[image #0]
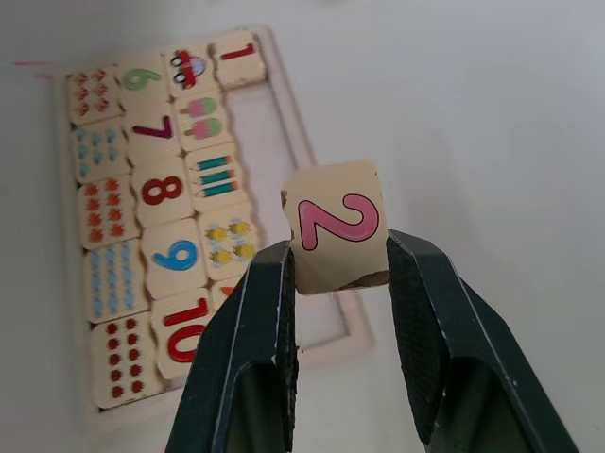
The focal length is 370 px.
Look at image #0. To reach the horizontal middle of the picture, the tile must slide right.
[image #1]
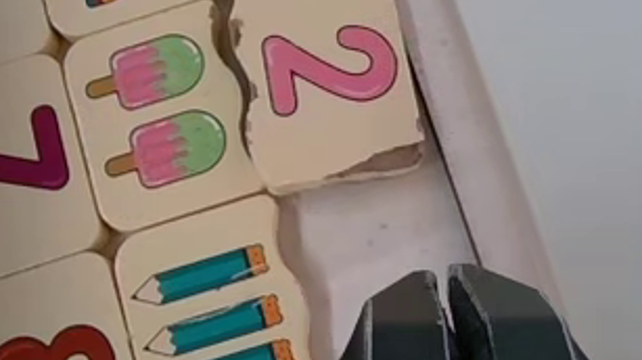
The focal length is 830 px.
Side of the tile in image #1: left.
